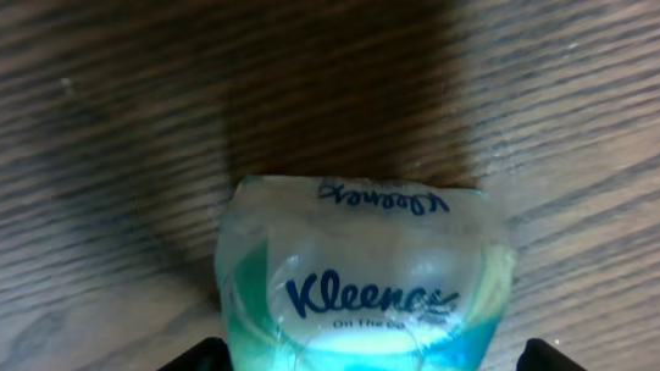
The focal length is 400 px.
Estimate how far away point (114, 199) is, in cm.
8.3
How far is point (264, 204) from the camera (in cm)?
7.2
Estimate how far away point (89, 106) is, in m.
0.071
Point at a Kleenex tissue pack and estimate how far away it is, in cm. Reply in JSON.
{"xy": [365, 264], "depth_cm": 7.0}
